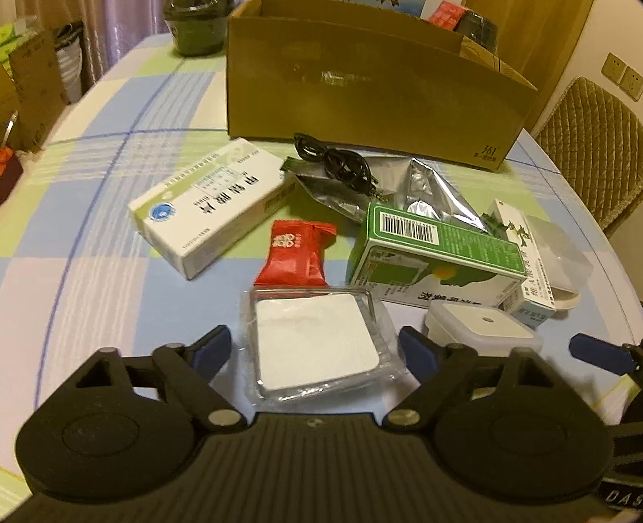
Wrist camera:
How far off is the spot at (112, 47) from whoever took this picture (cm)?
About 93.7 centimeters.
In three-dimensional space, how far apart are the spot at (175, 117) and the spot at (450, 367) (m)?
~0.363 meters
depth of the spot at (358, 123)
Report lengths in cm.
28.9 centimeters or so.
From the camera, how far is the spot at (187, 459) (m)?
Close to 0.046 meters.
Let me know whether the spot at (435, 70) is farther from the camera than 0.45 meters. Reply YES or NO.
NO.
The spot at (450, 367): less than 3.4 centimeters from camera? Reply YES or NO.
NO.
